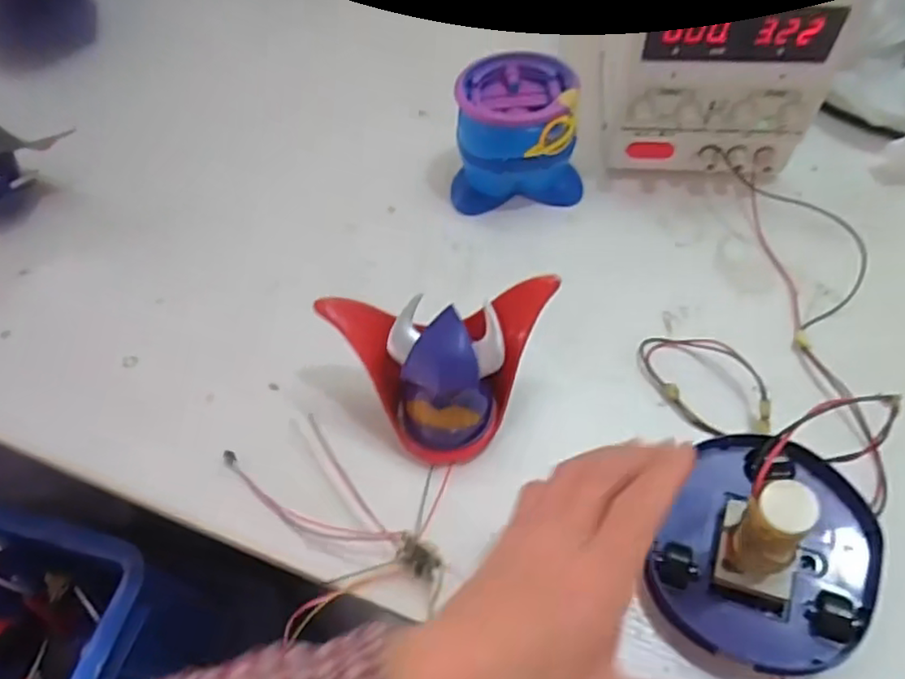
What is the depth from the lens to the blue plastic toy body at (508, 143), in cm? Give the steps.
Edge pixels: (493, 54), (493, 209)
True span parallel to the image plane: about 11.0 cm
Apparent span = 209 - 54 = 155 px
Focal length: about 650 px
Depth = focal length * true span / apparent span = 650 * 11.0 / 155 = 46.1 cm
